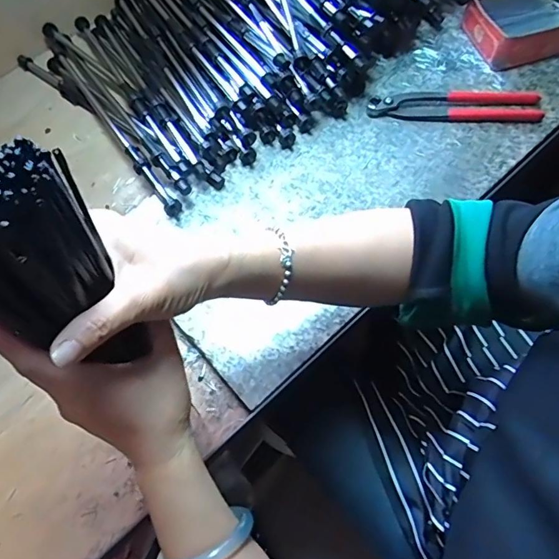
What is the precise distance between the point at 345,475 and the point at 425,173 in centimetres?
37.1

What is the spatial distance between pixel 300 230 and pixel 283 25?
276 millimetres

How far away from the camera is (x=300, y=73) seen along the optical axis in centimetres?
53.7

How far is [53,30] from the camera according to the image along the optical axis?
634 millimetres

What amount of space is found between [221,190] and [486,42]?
0.374m

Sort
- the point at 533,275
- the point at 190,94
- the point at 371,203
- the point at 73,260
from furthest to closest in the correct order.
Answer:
the point at 190,94 → the point at 371,203 → the point at 533,275 → the point at 73,260

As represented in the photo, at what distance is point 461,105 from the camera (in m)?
0.551

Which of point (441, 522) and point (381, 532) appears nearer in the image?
point (441, 522)

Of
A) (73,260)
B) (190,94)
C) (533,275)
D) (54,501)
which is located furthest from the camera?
(190,94)

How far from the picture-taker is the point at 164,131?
1.779 ft

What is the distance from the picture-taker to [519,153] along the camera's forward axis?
20.73 inches

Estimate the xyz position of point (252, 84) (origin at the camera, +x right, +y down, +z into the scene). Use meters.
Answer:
(-0.033, -0.232, 0.541)

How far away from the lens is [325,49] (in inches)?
20.86

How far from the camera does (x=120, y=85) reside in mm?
595

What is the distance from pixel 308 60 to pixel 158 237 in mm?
273

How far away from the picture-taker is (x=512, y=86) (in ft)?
1.829

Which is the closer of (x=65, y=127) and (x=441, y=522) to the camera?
(x=441, y=522)

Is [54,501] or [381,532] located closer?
[54,501]

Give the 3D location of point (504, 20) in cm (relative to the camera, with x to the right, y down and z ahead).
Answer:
(29.5, -33.9, 59.4)

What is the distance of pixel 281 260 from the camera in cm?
31.8

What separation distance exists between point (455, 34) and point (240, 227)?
0.393 metres

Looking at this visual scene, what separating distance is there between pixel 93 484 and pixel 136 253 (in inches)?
10.90

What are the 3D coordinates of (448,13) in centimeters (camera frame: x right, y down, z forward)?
(22.1, -34.9, 59.3)
